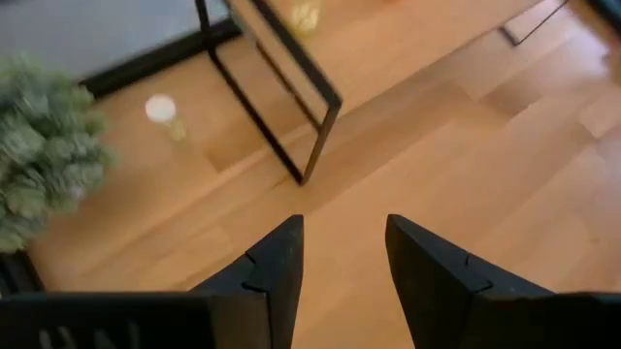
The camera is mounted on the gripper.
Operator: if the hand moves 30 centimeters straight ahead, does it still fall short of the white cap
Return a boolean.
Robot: false
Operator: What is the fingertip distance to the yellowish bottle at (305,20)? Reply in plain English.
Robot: Close to 19.0 centimeters.
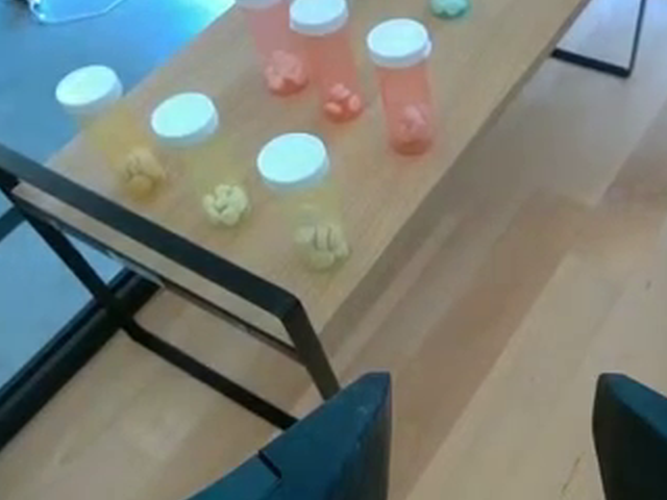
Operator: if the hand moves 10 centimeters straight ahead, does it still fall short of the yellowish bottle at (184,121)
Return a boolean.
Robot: true
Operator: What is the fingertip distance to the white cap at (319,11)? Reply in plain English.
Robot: Close to 27.2 centimeters.
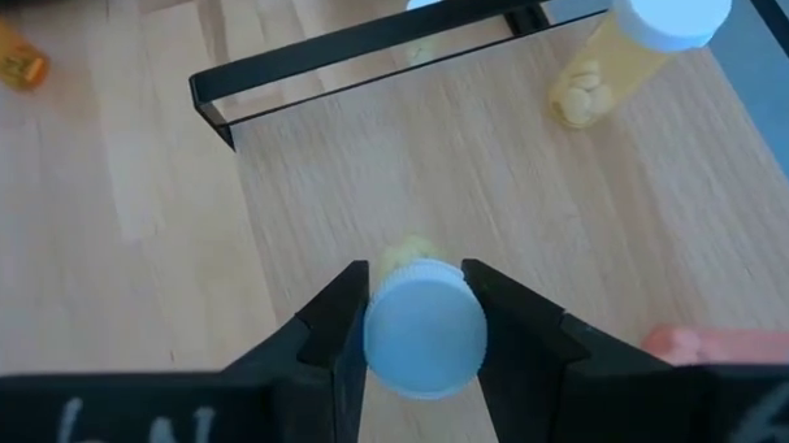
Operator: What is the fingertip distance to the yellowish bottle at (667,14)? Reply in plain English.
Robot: Close to 9.5 centimeters.
